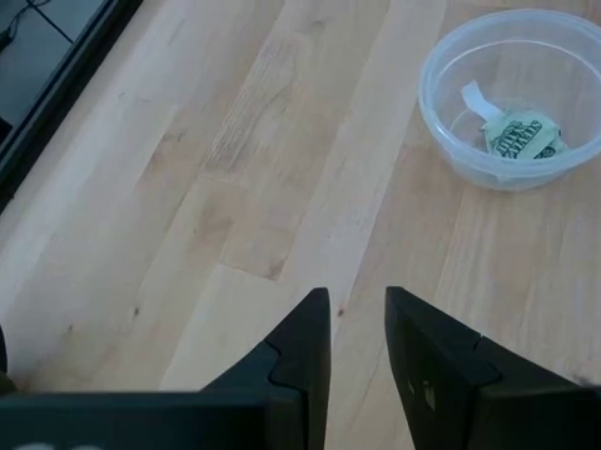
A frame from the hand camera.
please estimate depth for the bin at (x=529, y=94)
Options: 775 mm | 251 mm | 441 mm
251 mm
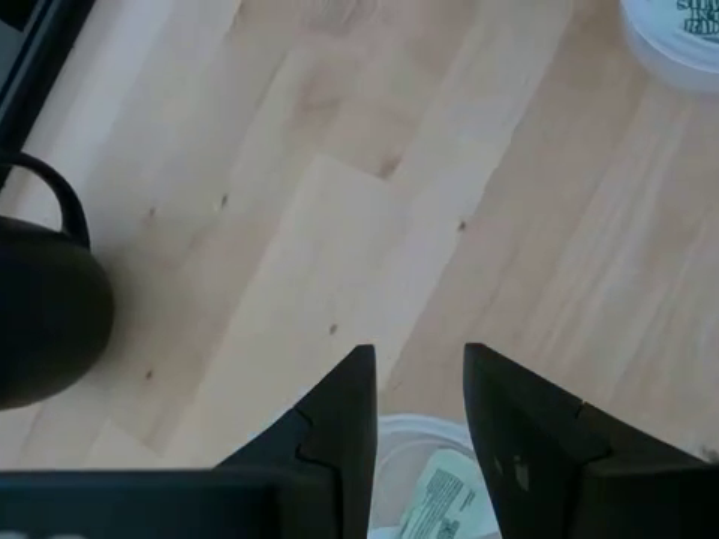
please estimate depth for point (x=363, y=297)
Options: 251 mm | 419 mm
251 mm
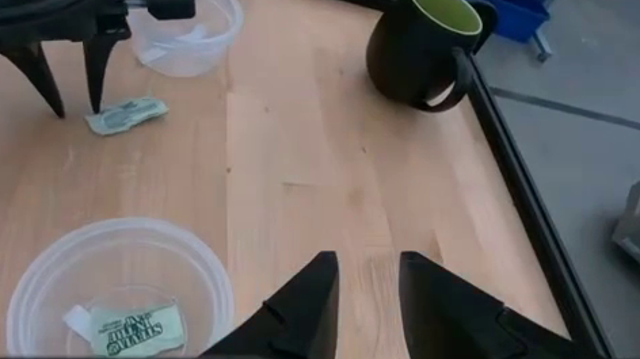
please estimate depth for the packet at (x=137, y=327)
Options: 119 mm | 258 mm
258 mm
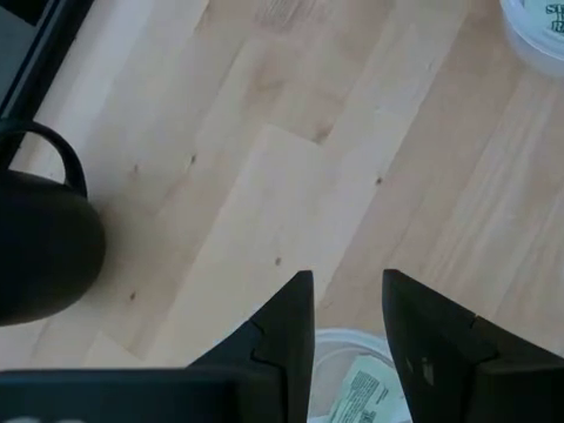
please estimate depth for point (x=147, y=273)
Options: 168 mm | 288 mm
288 mm
